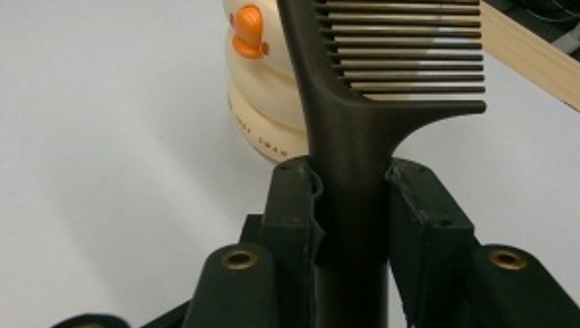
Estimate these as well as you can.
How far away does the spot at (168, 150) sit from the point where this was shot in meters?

0.247 meters

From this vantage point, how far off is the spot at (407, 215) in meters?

0.081 meters

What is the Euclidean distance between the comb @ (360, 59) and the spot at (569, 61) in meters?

0.364 meters

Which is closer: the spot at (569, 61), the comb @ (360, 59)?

the comb @ (360, 59)

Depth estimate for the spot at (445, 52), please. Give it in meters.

0.098 meters

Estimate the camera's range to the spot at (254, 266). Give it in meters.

0.069 meters

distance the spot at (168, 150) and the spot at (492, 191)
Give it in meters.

0.190 meters

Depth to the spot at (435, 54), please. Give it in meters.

0.097 meters

